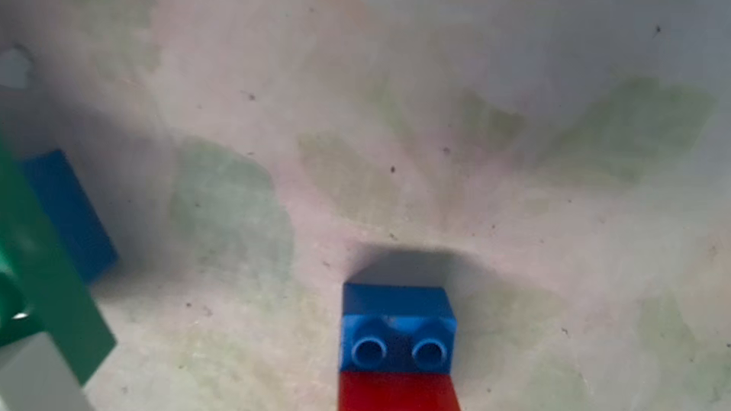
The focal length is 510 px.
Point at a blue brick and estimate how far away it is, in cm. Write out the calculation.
Pixel: (397, 332)
Opposite edges: (341, 327), (455, 330)
Apparent span = sqrt((455 - 341)^2 + (330 - 327)^2) = 114 px
True span: about 3.1 cm
Distance = focal length * true span / apparent span = 510 * 3.1 / 114 = 13.9 cm
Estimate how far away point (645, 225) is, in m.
0.164
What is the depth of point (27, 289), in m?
0.109
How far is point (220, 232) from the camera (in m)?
0.151
